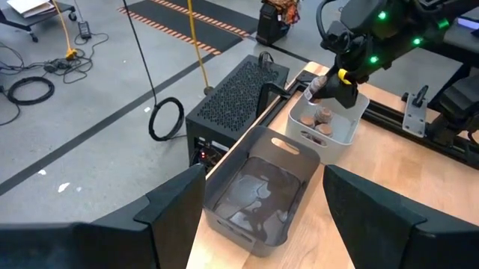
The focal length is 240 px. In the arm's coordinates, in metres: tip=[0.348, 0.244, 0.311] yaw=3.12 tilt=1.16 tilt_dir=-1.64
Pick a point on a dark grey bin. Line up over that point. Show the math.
Dark grey bin: pixel (257, 184)
Spot straight below the gripper: below the image
Offset right in the image: about 0.048 m
Offset up in the image: about 0.209 m
Image right, in the arm's axes = (cos(yaw), sin(yaw)) = (cos(3.12), sin(3.12)) = (-1.000, 0.022)
Image up, in the arm's axes = (-sin(yaw), cos(yaw)) = (-0.022, -1.000)
Move = offset right * image right + offset up * image up = 0.048 * (-1.000, 0.022) + 0.209 * (-0.022, -1.000) = (-0.053, -0.208) m
Goal = tip + move = (0.348, 0.244) + (-0.053, -0.208) = (0.295, 0.036) m
Length of the move = sqrt((-0.053)^2 + (-0.208)^2) = 0.215 m
Lined up to begin with (within 0.02 m)? 0.215 >= 0.02, so no
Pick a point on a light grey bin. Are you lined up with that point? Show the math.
Light grey bin: pixel (333, 146)
Spot straight below the gripper: below the image
Offset right in the image: about 0.191 m
Offset up in the image: about 0.261 m
Image right, in the arm's axes = (cos(yaw), sin(yaw)) = (cos(3.12), sin(3.12)) = (-1.000, 0.022)
Image up, in the arm's axes = (-sin(yaw), cos(yaw)) = (-0.022, -1.000)
Move = offset right * image right + offset up * image up = 0.191 * (-1.000, 0.022) + 0.261 * (-0.022, -1.000) = (-0.197, -0.257) m
Goal = tip + move = (0.348, 0.244) + (-0.197, -0.257) = (0.151, -0.013) m
Length of the move = sqrt((-0.197)^2 + (-0.257)^2) = 0.324 m
Lined up (within 0.02 m)? 0.324 >= 0.02, so no
